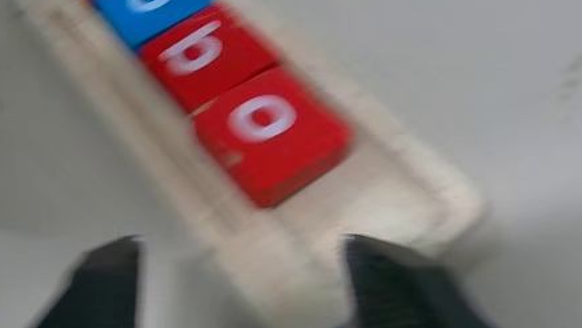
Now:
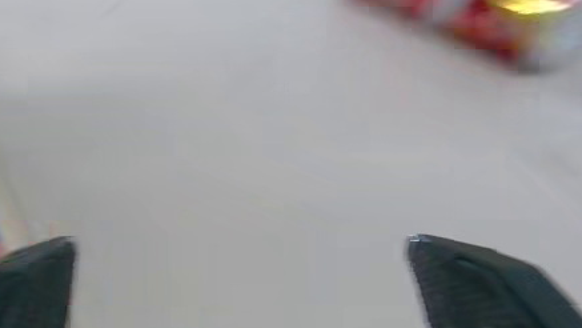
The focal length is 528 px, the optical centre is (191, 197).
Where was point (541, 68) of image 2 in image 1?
out of view
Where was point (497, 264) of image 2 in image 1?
on the gripper
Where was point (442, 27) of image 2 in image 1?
out of view
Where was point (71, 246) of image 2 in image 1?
on the gripper
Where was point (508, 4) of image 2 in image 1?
out of view
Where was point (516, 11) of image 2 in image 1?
out of view
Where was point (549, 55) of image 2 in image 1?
out of view
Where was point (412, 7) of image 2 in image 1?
out of view
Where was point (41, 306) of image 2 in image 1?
on the gripper
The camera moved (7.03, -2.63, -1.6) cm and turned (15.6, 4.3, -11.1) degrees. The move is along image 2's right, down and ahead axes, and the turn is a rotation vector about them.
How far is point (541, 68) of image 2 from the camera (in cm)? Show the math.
Same point in image 1: out of view, so can't triangulate
Depth by eye: about 28.1 cm
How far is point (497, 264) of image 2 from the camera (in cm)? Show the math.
Same point in image 1: it moves with the camera, so can't triangulate
Depth by eye: about 7.8 cm
